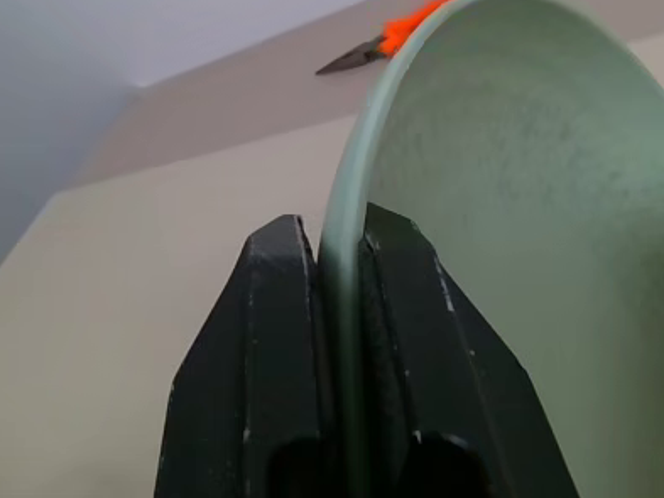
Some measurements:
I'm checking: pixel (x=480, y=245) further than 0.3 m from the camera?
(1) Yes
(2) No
(2)
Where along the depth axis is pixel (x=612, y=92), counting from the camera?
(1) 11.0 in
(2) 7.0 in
(2)
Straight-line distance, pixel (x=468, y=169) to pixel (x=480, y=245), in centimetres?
1.6 cm
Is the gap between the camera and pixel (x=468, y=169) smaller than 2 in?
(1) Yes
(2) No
(2)
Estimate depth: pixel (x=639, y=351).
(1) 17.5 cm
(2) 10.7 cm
(1)
